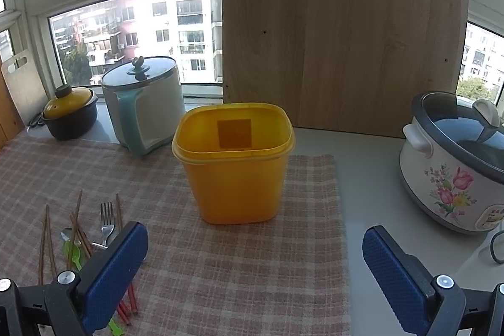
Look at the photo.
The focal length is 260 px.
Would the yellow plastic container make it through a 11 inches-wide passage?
Yes
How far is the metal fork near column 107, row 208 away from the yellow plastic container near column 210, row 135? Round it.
~9 inches
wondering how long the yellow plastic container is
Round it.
Roughly 7 inches at its longest.
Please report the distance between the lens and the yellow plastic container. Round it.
Maybe 15 inches.
